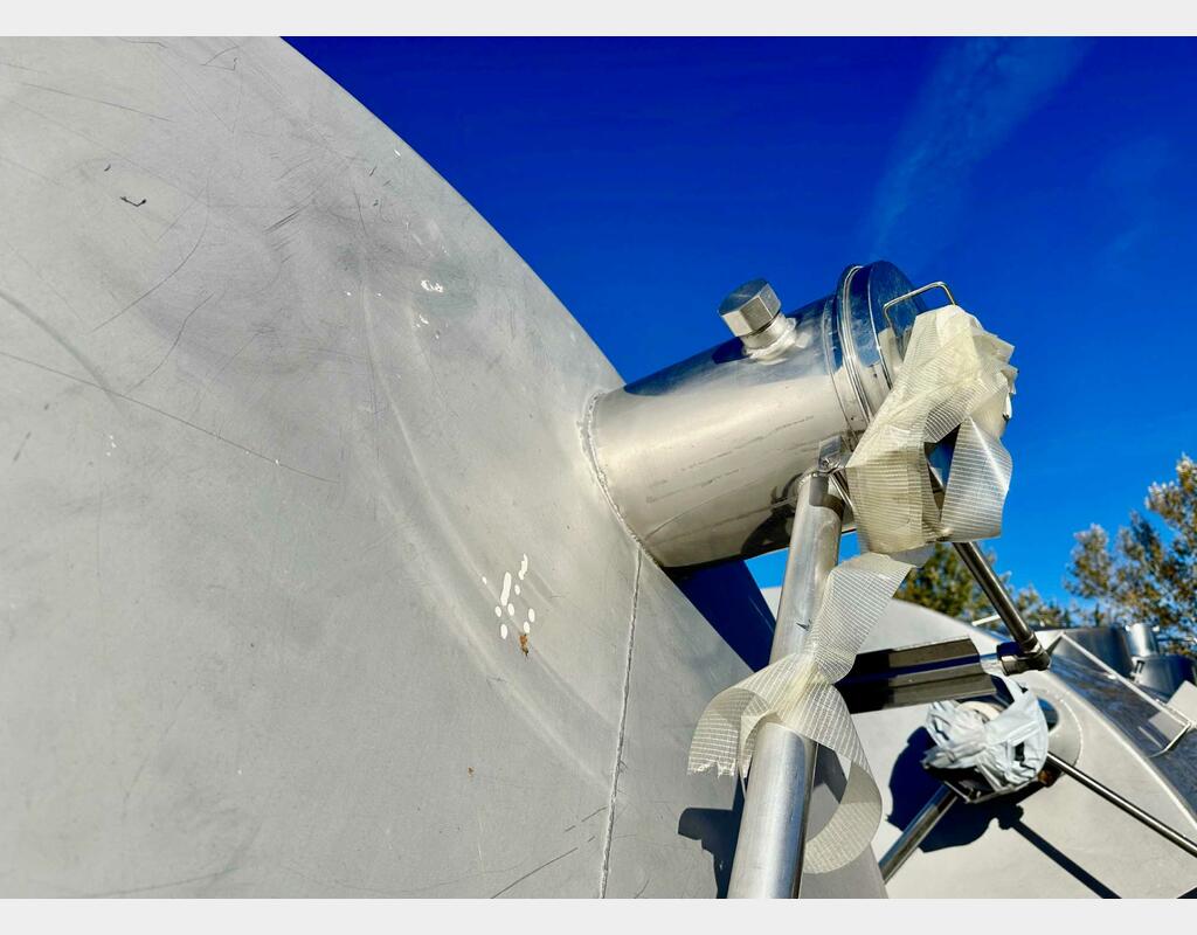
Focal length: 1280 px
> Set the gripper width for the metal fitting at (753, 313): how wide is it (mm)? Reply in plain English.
The metal fitting at (753, 313) measures 52 mm across.
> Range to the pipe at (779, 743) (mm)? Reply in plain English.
From the lens, the pipe at (779, 743) is about 897 mm away.
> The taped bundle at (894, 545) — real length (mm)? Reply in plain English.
Measured along its longest side, the taped bundle at (894, 545) is about 451 mm.
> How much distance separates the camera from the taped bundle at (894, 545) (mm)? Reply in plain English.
From where the picture was taken, the taped bundle at (894, 545) is about 1024 mm away.
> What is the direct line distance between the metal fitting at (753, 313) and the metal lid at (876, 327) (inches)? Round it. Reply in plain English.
distance from the metal fitting at (753, 313) to the metal lid at (876, 327) is roughly 4 in
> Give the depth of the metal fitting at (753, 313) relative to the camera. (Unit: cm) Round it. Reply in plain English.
Looking through the camera, the metal fitting at (753, 313) is about 114 cm away.
